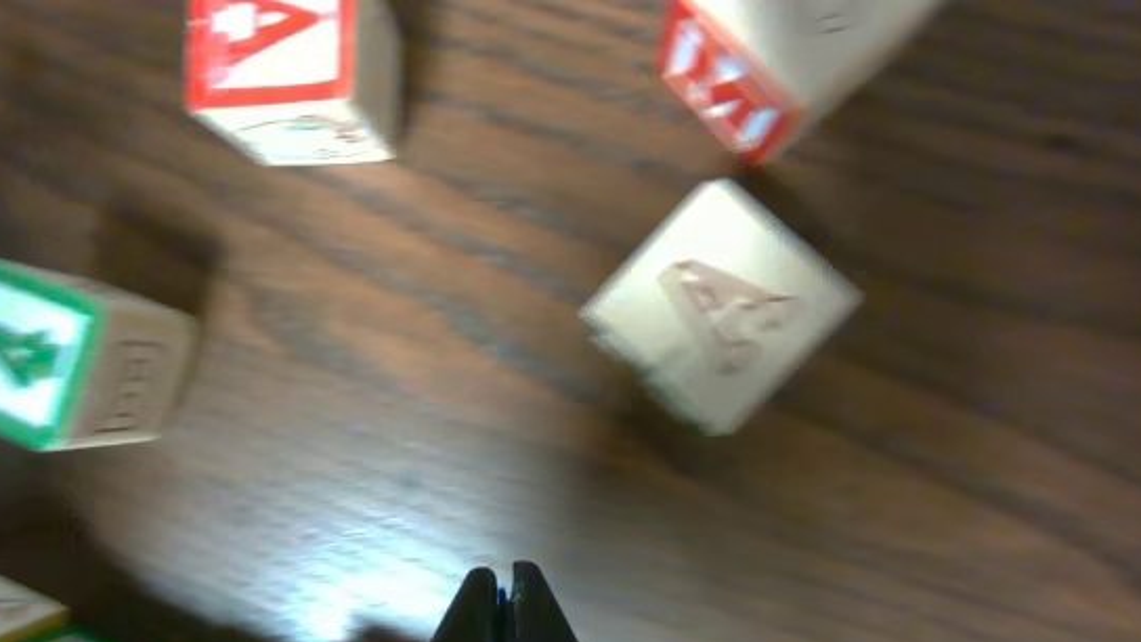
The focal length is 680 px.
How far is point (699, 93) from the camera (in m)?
0.130
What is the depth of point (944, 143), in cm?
13.0
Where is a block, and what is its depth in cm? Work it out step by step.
Pixel: (722, 303)
Edges: (647, 384), (790, 231)
Size in the image = √((790 − 647)² + (384 − 231)²) = 209 px
Real size ≈ 3.2 cm
Depth = focal length × real size / size in the image = 680 × 3.2 / 209 = 10.4 cm
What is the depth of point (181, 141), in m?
0.154
